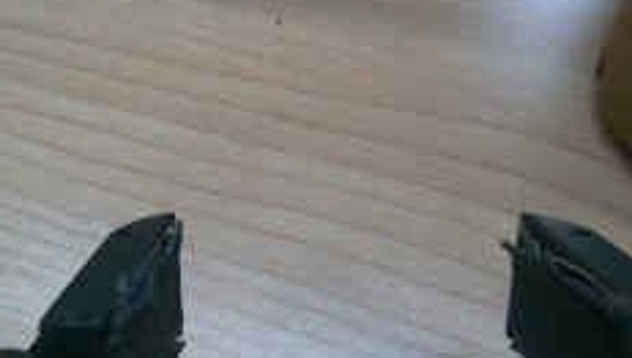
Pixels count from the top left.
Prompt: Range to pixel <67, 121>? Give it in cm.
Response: That's 16.6 centimeters.

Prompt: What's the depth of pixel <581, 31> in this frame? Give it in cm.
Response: About 18.0 centimeters from the camera.

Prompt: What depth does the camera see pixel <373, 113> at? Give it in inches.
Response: 6.4 inches or so.

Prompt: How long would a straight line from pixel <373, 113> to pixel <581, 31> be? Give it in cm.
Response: Looks like 6.9 centimeters.

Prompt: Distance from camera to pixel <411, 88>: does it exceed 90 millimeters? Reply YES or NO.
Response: YES.

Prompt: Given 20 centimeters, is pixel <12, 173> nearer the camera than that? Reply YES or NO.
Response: YES.

